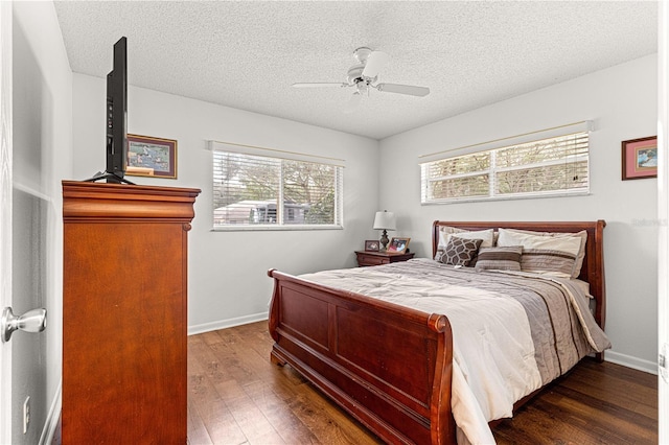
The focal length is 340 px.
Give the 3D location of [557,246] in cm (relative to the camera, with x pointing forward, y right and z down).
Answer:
(292, 194, 20)

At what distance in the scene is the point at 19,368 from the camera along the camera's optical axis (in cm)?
128

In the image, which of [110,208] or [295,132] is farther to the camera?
[295,132]

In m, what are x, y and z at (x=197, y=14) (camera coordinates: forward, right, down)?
(2.13, -0.87, -1.32)

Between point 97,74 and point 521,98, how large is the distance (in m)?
4.06

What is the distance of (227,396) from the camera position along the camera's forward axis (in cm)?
227

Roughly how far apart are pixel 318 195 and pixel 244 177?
109cm

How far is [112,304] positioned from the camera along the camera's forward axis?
3.94 feet

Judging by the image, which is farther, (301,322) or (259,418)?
(301,322)

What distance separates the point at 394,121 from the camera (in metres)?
4.31

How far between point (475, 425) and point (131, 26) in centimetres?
307

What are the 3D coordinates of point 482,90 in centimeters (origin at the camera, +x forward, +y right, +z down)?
(330, 145, -130)

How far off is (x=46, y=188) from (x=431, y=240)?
3824 millimetres

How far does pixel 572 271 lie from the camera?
279cm

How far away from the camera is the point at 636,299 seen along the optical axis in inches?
107

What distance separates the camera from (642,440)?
1784 mm

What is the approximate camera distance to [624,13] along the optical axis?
6.89ft

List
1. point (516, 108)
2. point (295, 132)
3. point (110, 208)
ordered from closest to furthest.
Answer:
1. point (110, 208)
2. point (516, 108)
3. point (295, 132)

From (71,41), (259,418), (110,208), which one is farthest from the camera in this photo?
(71,41)

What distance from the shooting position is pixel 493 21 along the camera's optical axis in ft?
7.16

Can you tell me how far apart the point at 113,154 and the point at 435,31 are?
2.11 metres

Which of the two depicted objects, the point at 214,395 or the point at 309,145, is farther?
the point at 309,145

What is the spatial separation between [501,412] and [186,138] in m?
3.54
